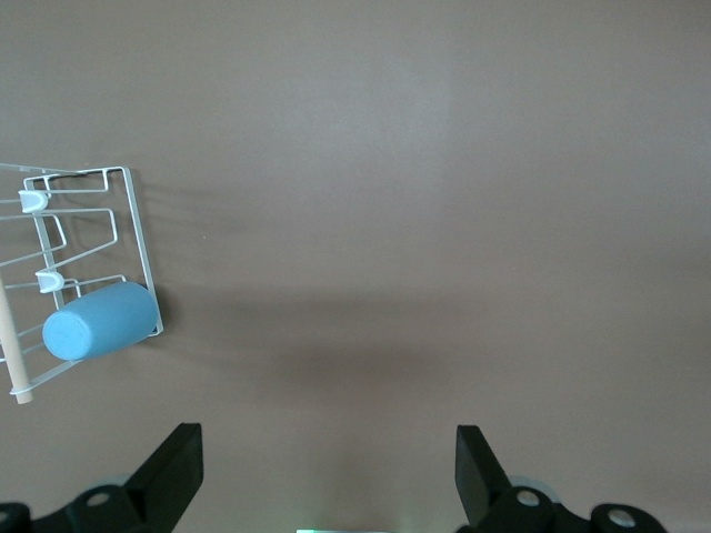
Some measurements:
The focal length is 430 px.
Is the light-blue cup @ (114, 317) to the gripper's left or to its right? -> Left
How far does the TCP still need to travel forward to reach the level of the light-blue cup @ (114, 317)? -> 305 millimeters
